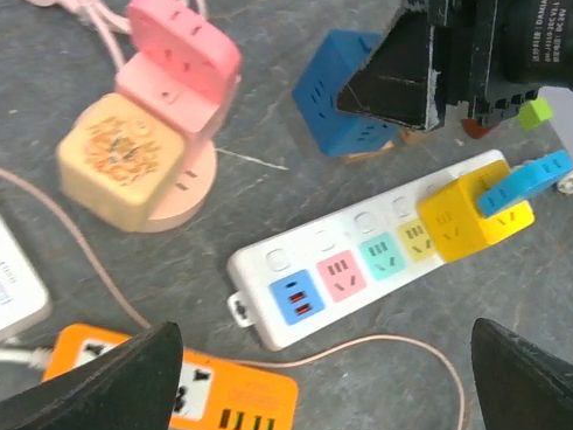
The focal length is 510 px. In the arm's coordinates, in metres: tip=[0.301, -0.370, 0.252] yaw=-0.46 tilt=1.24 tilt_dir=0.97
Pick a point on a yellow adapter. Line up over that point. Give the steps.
Yellow adapter: pixel (118, 152)
Spot straight below the gripper: (205, 395)
Error right in the picture ≈ -0.070 m
Error up in the picture ≈ 0.130 m
Picture right, in the arm's axes = (cos(yaw), sin(yaw)) = (cos(-0.46), sin(-0.46)) = (0.896, -0.444)
Picture up, in the arm's axes = (-sin(yaw), cos(yaw)) = (0.444, 0.896)
Move = error right * picture right + error up * picture up = -0.070 * (0.896, -0.444) + 0.130 * (0.444, 0.896) = (-0.005, 0.148) m
Goal = tip + move = (0.301, -0.370) + (-0.005, 0.148) = (0.296, -0.222) m
Distance to move = sqrt((-0.005)^2 + 0.148^2) = 0.148 m
Lined up before moving (within 0.02 m)? 0.148 >= 0.02, so no
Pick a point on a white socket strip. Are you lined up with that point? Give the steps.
White socket strip: pixel (325, 268)
Spot straight below the gripper: (205, 395)
Error right in the picture ≈ 0.084 m
Error up in the picture ≈ 0.099 m
Picture right, in the arm's axes = (cos(yaw), sin(yaw)) = (cos(-0.46), sin(-0.46)) = (0.896, -0.444)
Picture up, in the arm's axes = (-sin(yaw), cos(yaw)) = (0.444, 0.896)
Move = error right * picture right + error up * picture up = 0.084 * (0.896, -0.444) + 0.099 * (0.444, 0.896) = (0.119, 0.051) m
Goal = tip + move = (0.301, -0.370) + (0.119, 0.051) = (0.420, -0.319) m
Distance to move = sqrt(0.119^2 + 0.051^2) = 0.129 m
Lined up (within 0.02 m)? 0.129 >= 0.02, so no
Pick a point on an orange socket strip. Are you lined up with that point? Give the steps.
Orange socket strip: pixel (235, 400)
Spot straight below the gripper: (205, 395)
Error right in the picture ≈ 0.020 m
Error up in the picture ≈ -0.002 m
Picture right, in the arm's axes = (cos(yaw), sin(yaw)) = (cos(-0.46), sin(-0.46)) = (0.896, -0.444)
Picture up, in the arm's axes = (-sin(yaw), cos(yaw)) = (0.444, 0.896)
Move = error right * picture right + error up * picture up = 0.020 * (0.896, -0.444) + (-0.002) * (0.444, 0.896) = (0.017, -0.011) m
Goal = tip + move = (0.301, -0.370) + (0.017, -0.011) = (0.318, -0.381) m
Distance to move = sqrt(0.017^2 + (-0.011)^2) = 0.02025 m
Lined up (within 0.02 m)? 0.02025 >= 0.02, so no
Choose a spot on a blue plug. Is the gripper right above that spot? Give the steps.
Blue plug: pixel (528, 181)
Spot straight below the gripper: (205, 395)
Error right in the picture ≈ 0.190 m
Error up in the picture ≈ 0.140 m
Picture right, in the arm's axes = (cos(yaw), sin(yaw)) = (cos(-0.46), sin(-0.46)) = (0.896, -0.444)
Picture up, in the arm's axes = (-sin(yaw), cos(yaw)) = (0.444, 0.896)
Move = error right * picture right + error up * picture up = 0.190 * (0.896, -0.444) + 0.140 * (0.444, 0.896) = (0.232, 0.041) m
Goal = tip + move = (0.301, -0.370) + (0.232, 0.041) = (0.533, -0.329) m
Distance to move = sqrt(0.232^2 + 0.041^2) = 0.236 m
Lined up (within 0.02 m)? 0.236 >= 0.02, so no
